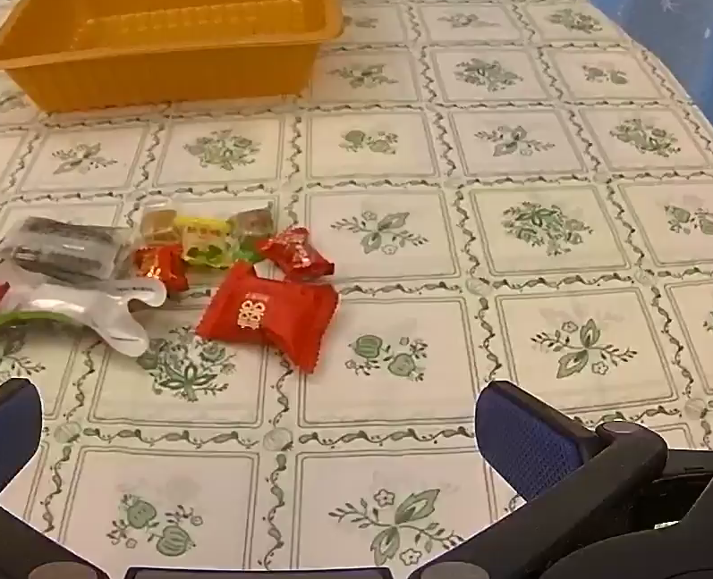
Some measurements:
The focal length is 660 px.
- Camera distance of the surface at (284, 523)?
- 27.0 centimetres
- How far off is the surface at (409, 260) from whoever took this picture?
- 37.1 centimetres
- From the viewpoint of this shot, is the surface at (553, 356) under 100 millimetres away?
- no
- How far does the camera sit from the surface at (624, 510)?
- 7.9 centimetres
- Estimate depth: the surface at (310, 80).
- 49.9 centimetres
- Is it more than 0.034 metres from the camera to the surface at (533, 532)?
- yes
